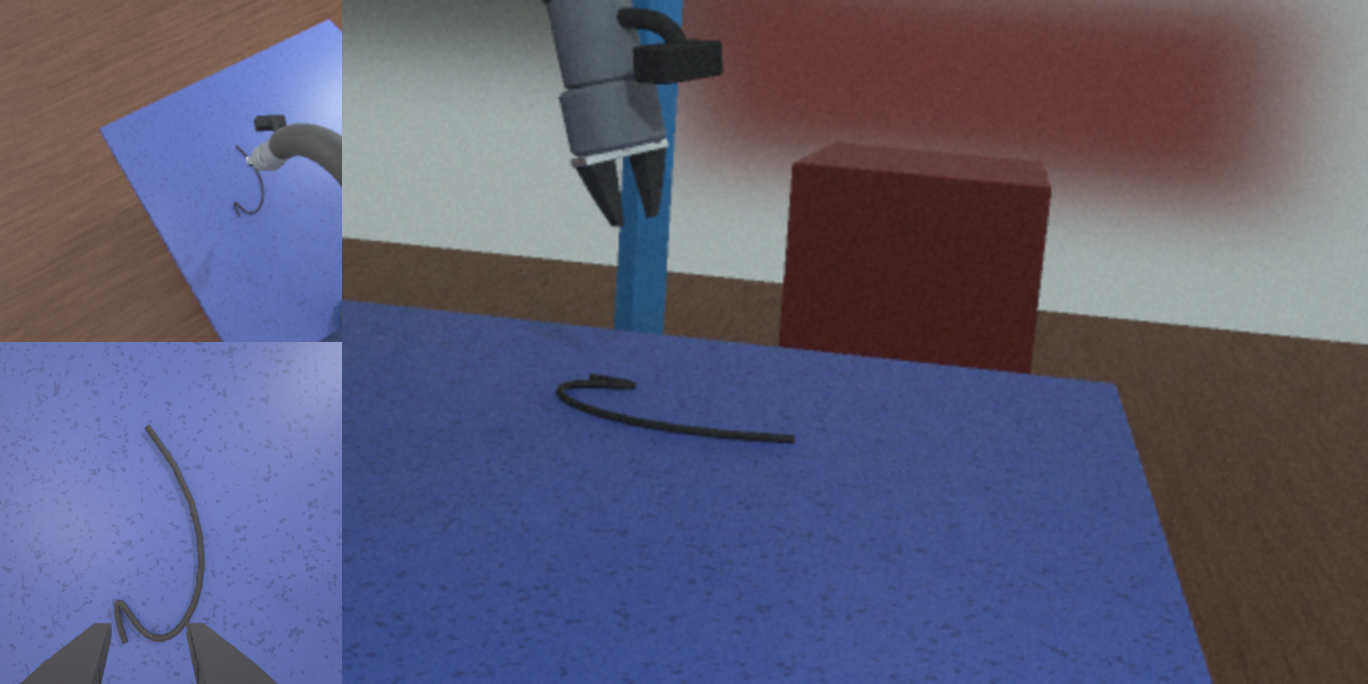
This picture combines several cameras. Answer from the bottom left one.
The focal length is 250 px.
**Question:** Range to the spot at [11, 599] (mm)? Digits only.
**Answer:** 240

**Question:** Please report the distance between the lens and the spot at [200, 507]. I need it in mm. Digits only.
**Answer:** 236

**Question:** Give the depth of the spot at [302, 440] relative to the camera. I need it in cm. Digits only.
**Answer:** 23.4

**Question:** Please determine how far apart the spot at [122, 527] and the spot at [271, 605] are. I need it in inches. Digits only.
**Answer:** 6.0

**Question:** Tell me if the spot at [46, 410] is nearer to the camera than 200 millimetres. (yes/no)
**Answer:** No.

